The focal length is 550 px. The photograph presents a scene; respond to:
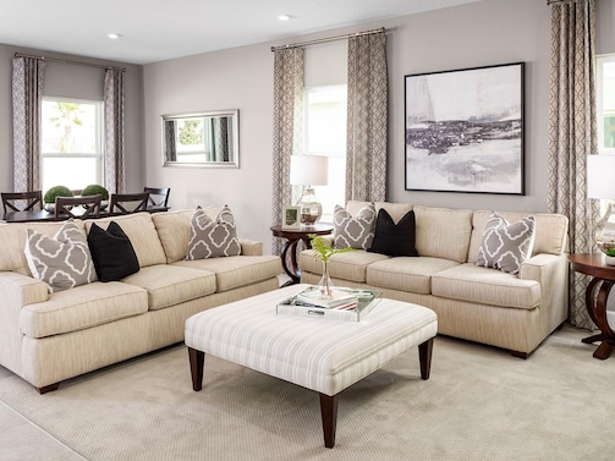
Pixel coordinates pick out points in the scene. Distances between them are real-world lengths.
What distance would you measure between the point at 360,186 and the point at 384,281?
5.01ft

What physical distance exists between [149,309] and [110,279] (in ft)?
1.23

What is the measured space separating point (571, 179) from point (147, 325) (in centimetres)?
333

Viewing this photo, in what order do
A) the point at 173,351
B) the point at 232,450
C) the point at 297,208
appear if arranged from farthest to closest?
1. the point at 297,208
2. the point at 173,351
3. the point at 232,450

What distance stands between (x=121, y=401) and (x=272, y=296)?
102 cm

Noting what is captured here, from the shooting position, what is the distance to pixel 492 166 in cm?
466

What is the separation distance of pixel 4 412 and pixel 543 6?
464 centimetres

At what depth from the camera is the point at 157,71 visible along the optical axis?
7.77 m

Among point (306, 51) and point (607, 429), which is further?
point (306, 51)

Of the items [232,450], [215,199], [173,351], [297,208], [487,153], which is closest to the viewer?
[232,450]

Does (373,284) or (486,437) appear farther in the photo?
(373,284)

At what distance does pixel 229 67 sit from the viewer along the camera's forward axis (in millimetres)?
6814

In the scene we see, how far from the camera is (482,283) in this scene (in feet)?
12.0

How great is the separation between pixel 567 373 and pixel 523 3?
118 inches

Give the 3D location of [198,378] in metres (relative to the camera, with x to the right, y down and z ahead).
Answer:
(-0.61, 0.83, 3.11)

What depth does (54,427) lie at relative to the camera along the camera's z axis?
273 centimetres

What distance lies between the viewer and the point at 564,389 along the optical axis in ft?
9.97

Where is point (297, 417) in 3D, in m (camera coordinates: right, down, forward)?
(-0.05, 0.94, 2.76)

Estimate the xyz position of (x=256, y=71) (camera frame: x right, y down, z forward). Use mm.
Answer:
(-600, -1875, 6515)

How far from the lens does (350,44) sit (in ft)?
17.9

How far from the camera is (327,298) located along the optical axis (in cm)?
302

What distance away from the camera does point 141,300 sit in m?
3.57

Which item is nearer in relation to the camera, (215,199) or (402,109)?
(402,109)
